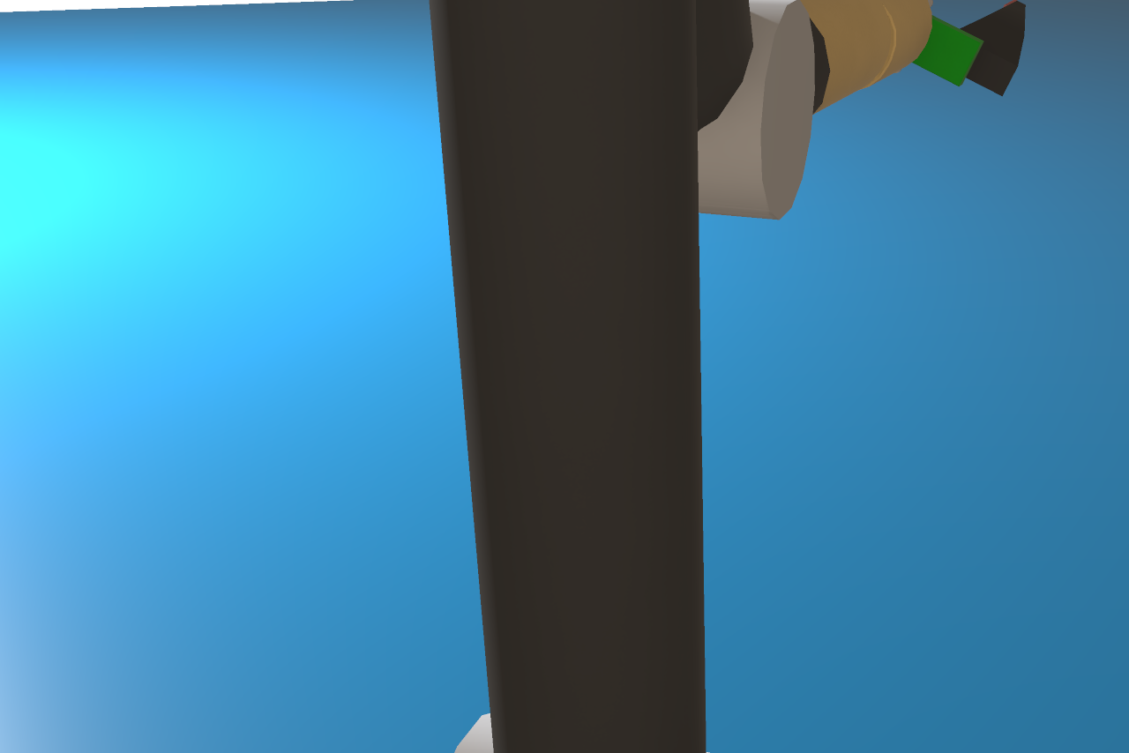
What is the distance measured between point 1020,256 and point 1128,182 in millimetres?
303

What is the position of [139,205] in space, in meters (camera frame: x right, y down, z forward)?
(-0.399, -0.161, 1.521)

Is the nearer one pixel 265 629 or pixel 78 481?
pixel 265 629

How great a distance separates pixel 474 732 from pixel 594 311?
0.142 m

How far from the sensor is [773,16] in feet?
1.559

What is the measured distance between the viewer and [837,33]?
569mm

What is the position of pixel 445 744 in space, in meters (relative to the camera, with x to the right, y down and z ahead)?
(-0.049, 0.152, 0.668)

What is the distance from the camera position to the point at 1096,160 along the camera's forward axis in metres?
1.650

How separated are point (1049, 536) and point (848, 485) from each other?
0.377 feet

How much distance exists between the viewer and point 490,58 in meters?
0.294

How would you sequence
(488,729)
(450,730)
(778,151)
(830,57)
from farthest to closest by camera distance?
(450,730) → (830,57) → (778,151) → (488,729)

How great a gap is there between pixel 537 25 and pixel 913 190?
1.302 meters

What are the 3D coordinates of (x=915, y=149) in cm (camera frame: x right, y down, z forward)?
(37.2, -24.0, 171.0)

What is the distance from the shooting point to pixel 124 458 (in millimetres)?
954

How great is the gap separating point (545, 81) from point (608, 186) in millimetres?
23

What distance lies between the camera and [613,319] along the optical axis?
1.031 ft

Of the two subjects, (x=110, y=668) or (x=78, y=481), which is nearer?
(x=110, y=668)

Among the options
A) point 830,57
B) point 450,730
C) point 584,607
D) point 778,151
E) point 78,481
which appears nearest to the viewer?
point 584,607

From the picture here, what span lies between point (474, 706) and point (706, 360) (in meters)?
0.456

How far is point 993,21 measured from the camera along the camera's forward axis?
2.324ft

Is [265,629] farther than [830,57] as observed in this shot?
Yes

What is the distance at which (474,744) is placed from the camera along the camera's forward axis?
0.402 meters

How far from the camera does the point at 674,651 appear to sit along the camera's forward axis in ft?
1.168
